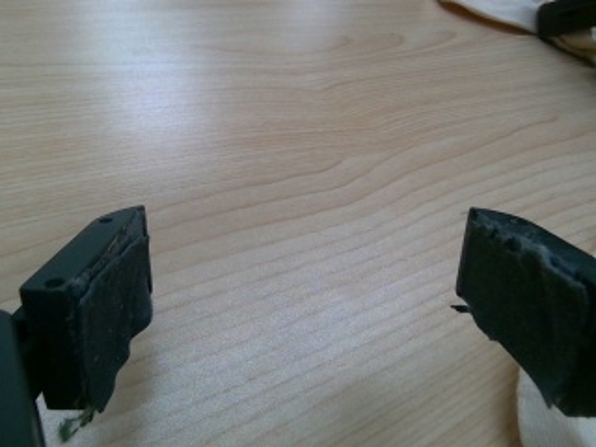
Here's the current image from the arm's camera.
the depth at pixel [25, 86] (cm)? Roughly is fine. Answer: 15 cm
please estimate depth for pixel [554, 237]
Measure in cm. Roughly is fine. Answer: 8 cm
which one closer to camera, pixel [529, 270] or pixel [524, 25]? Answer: pixel [529, 270]
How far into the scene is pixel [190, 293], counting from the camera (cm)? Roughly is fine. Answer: 12 cm
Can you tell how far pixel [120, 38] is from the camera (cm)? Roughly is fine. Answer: 19 cm
